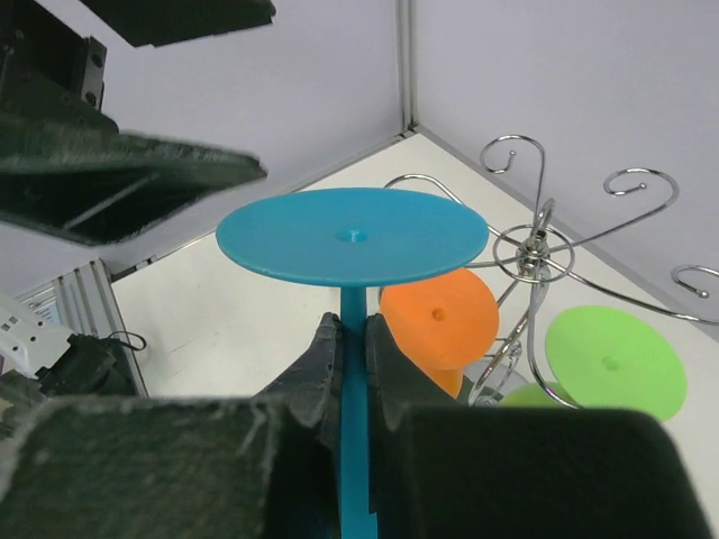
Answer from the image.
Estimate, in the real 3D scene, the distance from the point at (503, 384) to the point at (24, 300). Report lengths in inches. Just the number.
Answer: 32.7
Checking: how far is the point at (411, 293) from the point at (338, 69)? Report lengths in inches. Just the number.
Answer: 28.0
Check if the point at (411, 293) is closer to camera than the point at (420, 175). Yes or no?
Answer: Yes
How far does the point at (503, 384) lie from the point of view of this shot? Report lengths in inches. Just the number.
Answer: 22.9
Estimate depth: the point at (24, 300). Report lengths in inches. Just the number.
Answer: 30.8
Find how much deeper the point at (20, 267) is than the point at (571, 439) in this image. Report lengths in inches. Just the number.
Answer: 28.7
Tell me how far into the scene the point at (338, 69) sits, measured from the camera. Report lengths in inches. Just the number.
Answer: 33.7
